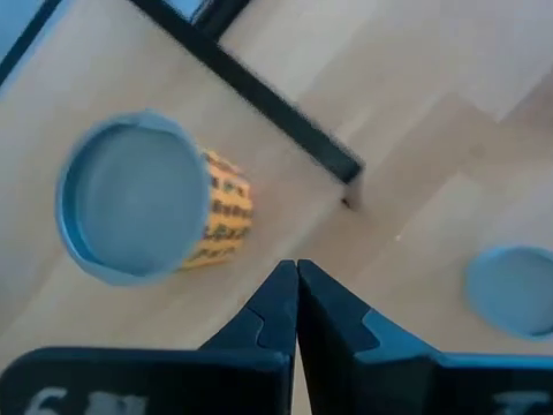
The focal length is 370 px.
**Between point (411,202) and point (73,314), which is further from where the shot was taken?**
Point (411,202)

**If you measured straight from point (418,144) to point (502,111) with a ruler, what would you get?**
About 6.7 centimeters

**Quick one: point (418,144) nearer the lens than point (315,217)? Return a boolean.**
False

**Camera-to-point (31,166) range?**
About 21.2 centimeters

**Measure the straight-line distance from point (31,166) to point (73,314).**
About 9.0 centimeters

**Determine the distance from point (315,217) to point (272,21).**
About 24.5 centimeters

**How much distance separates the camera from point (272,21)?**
About 34.5 centimeters

